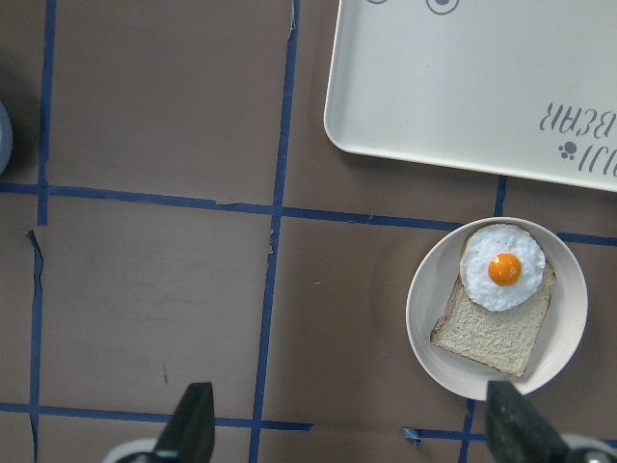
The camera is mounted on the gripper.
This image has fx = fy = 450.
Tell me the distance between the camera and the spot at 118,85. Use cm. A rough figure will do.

45 cm

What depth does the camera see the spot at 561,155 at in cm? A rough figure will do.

48 cm

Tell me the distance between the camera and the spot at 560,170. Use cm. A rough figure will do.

48 cm

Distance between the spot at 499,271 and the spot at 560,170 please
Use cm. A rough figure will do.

14 cm

